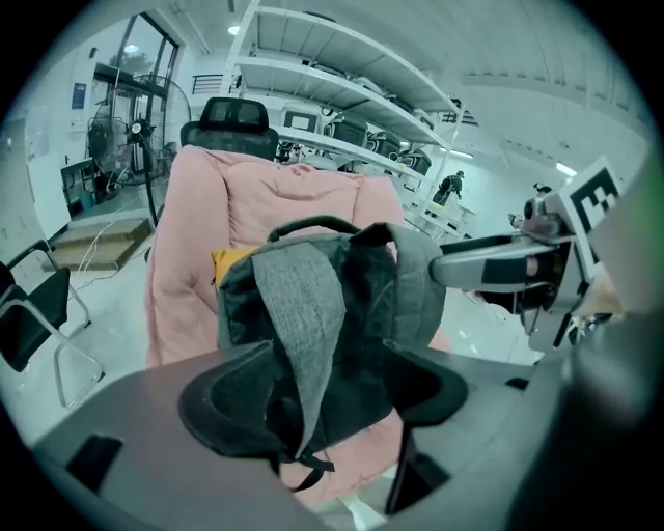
camera range to point <202, 179>	26.1 cm
point <240, 201> range from camera	32.9 cm
nearer to lens (point <328, 140> / point <202, 319>)	Point <202, 319>
camera range to point <238, 232>	34.7 cm
